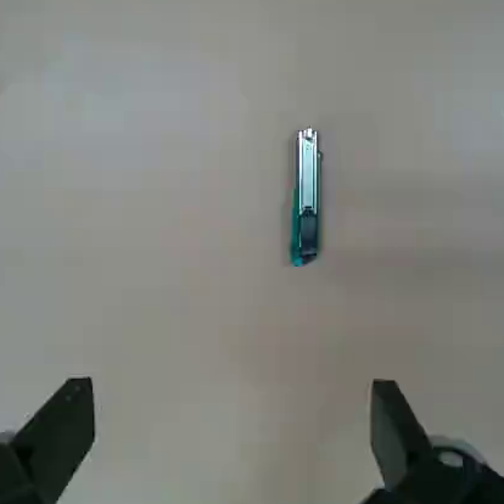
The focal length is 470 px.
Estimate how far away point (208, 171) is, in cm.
59.6
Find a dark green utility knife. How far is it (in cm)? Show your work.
Position in the image: (304, 228)
Opposite edges: (304, 263), (308, 128)
Apparent size = √((308 − 304)² + (263 − 128)²) = 135 px
Real size ≈ 16.8 cm
Depth = focal length × real size / apparent size = 470 × 16.8 / 135 = 58.5 cm
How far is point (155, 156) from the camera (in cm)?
59.5
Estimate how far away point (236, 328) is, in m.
0.632
